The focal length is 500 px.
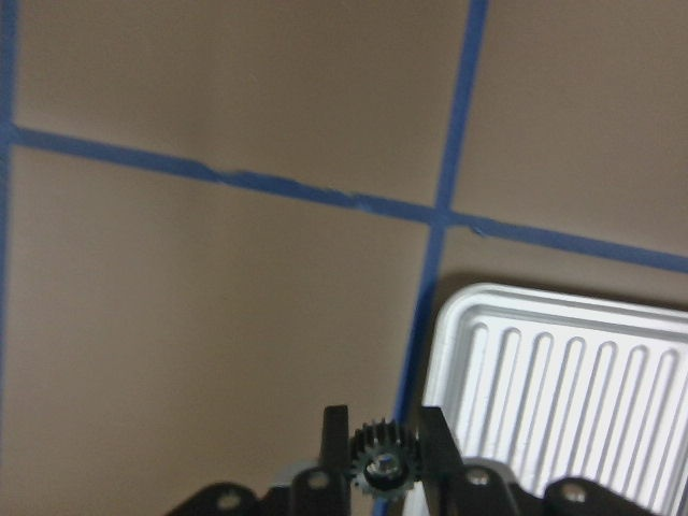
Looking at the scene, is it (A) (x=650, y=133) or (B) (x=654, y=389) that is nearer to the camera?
(A) (x=650, y=133)

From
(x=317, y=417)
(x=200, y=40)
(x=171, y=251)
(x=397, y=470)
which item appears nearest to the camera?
(x=397, y=470)

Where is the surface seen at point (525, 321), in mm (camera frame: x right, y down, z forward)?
(105, 38, 294)

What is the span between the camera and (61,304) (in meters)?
0.284

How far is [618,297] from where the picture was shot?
0.296 m

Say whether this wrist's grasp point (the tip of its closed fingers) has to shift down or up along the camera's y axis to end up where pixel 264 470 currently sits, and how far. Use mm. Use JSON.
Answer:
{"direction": "down", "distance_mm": 74}

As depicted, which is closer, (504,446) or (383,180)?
(383,180)

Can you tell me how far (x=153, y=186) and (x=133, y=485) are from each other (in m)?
0.185

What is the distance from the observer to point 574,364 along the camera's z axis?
30.0 centimetres

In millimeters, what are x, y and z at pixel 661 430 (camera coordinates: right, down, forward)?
(198, 108, 312)

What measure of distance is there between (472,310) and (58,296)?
237 mm

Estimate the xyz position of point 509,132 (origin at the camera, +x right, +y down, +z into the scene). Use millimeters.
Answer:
(90, -69, 276)

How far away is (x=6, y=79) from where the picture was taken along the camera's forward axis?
0.852 ft

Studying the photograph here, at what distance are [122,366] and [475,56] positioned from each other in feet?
0.869

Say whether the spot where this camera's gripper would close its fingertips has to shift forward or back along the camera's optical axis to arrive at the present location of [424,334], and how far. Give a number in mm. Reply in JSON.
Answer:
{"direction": "forward", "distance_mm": 136}

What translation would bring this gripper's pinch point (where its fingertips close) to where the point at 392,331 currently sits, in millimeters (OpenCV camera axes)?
(16, -14, 135)

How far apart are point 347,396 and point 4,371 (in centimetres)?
20.1

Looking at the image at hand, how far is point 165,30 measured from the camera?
258 mm

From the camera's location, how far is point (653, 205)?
0.287 meters

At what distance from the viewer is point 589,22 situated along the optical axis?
0.266 metres

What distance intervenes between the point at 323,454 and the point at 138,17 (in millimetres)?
239

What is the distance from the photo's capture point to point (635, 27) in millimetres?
267

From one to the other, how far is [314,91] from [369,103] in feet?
0.099

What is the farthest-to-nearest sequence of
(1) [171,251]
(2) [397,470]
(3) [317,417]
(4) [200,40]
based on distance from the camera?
1. (3) [317,417]
2. (1) [171,251]
3. (4) [200,40]
4. (2) [397,470]

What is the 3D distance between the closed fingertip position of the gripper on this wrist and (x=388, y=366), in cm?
14.0

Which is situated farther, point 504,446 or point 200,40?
point 504,446

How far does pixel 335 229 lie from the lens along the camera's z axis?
11.11 inches
